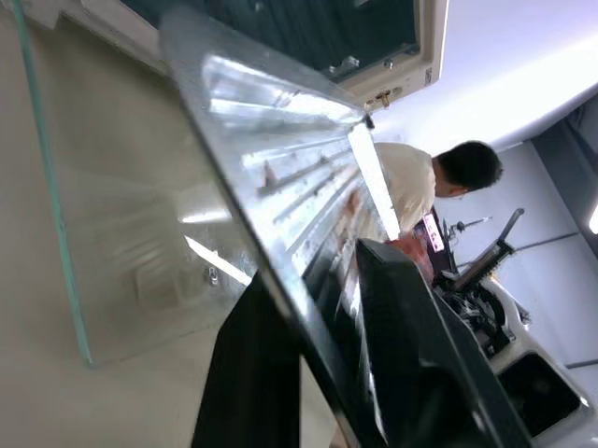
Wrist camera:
Operator: Which of point 538,371 and point 414,47 is at the front, depth-wise?
Robot: point 538,371
Operator: Which is farther out, point 579,392 or point 331,60?
Robot: point 331,60
Operator: Would point 272,23 be more than 500 millimeters from the camera in this shot? Reply YES or NO.
Robot: NO
Operator: How far does the camera sit from point 561,372? [mm] A rough figure will do. Just the number.
Robot: 190
